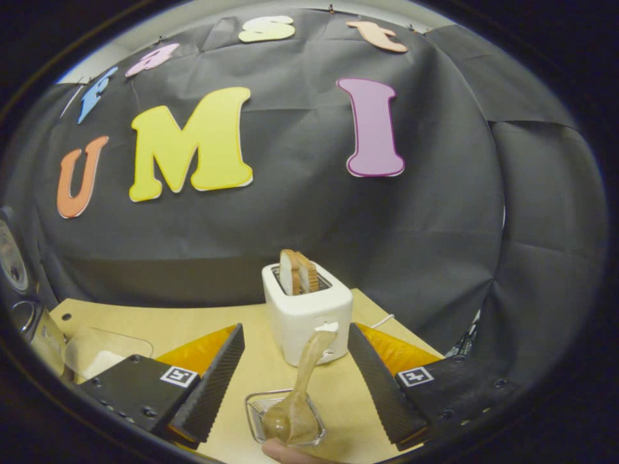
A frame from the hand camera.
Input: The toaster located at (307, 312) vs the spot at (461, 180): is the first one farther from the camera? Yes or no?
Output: No
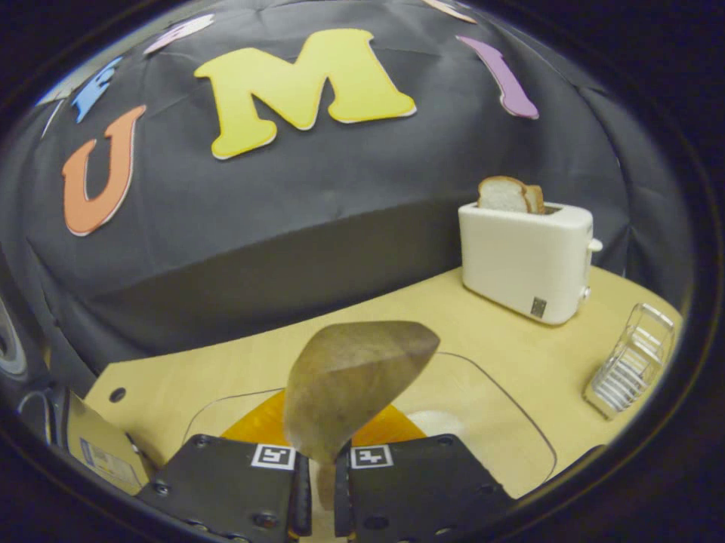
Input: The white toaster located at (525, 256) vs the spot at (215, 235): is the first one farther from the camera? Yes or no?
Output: No
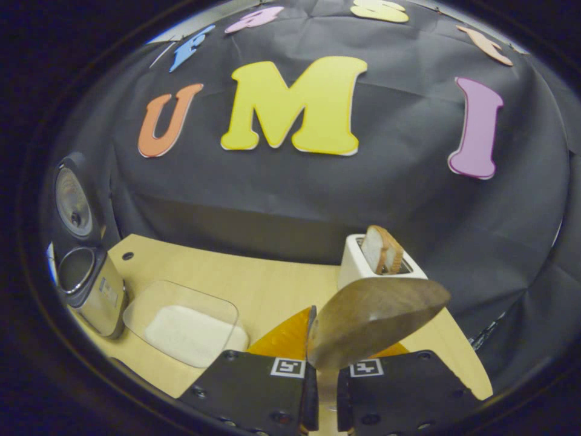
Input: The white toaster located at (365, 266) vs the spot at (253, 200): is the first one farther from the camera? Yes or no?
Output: No
